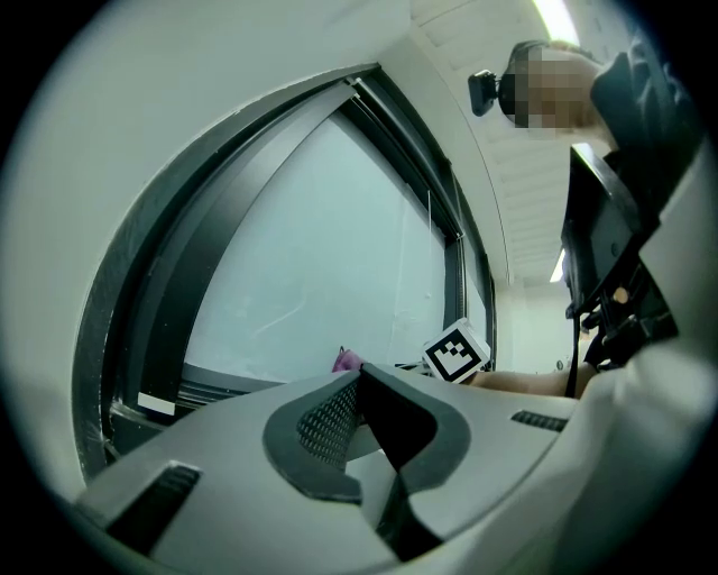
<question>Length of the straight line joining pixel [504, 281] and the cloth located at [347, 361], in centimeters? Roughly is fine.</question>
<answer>354cm</answer>
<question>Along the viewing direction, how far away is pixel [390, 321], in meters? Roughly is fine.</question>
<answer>0.44m</answer>
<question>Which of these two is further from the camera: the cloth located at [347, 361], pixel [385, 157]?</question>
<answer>pixel [385, 157]</answer>
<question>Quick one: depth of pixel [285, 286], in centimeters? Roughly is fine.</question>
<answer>25cm</answer>
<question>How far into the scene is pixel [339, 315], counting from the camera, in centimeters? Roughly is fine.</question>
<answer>32cm</answer>
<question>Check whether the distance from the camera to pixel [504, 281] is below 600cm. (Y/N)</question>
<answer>Y</answer>
